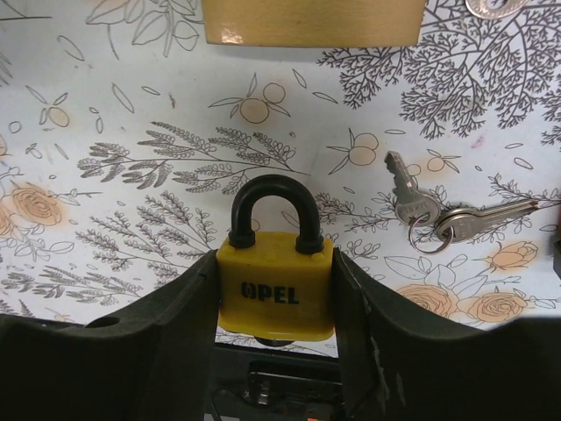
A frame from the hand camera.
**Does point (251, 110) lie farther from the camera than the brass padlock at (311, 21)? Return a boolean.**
True

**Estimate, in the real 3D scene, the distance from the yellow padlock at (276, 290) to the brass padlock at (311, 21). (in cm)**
8.9 cm

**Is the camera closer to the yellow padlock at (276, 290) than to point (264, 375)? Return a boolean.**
True

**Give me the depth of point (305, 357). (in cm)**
24.7 cm

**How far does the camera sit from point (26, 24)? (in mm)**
128 mm

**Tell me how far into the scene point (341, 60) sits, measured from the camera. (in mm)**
121 mm

